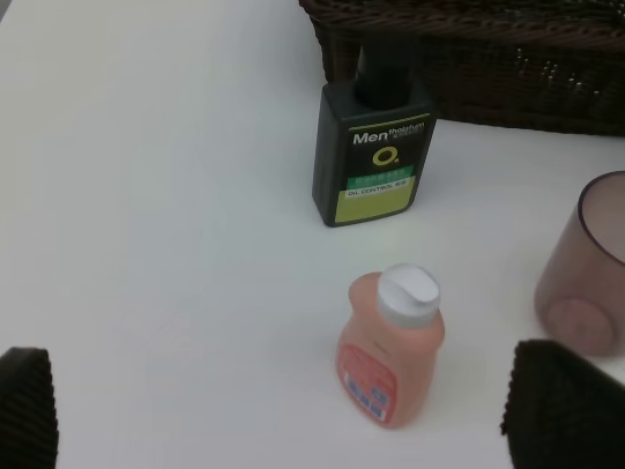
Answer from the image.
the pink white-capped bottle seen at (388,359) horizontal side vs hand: right
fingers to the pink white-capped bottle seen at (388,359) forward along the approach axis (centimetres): 21.8
